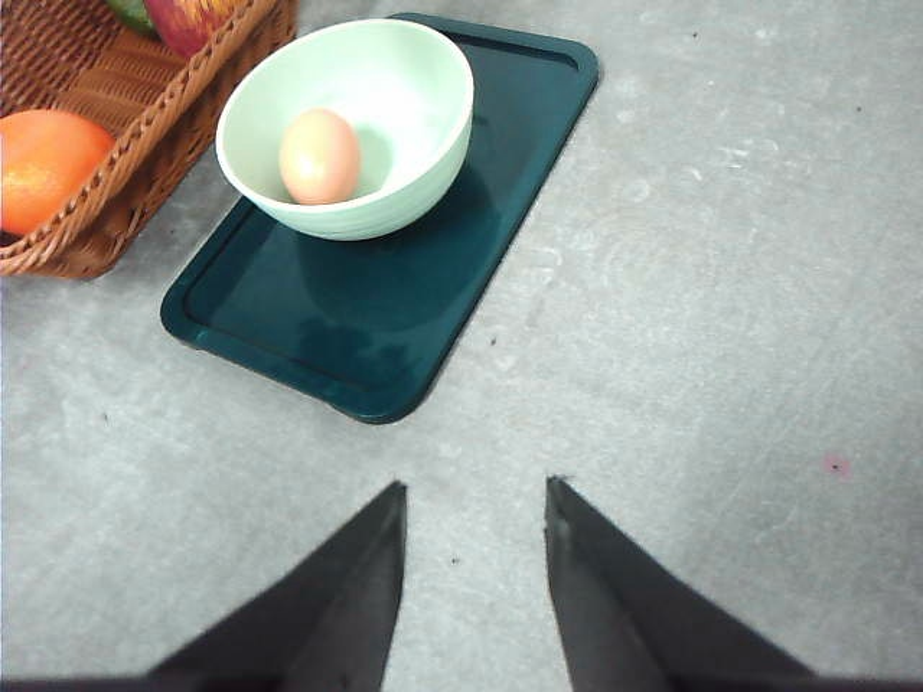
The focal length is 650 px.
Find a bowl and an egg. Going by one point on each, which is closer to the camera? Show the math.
Bowl: at (391, 101), depth: about 37.6 cm
Egg: at (319, 157), depth: about 34.0 cm
Depths: 34.0 < 37.6
Closer: egg
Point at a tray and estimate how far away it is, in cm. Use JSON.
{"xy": [434, 276], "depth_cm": 34.3}
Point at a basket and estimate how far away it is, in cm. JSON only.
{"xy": [87, 87], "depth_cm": 46.7}
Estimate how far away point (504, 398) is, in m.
0.309
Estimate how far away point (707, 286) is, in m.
0.320
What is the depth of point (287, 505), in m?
0.300
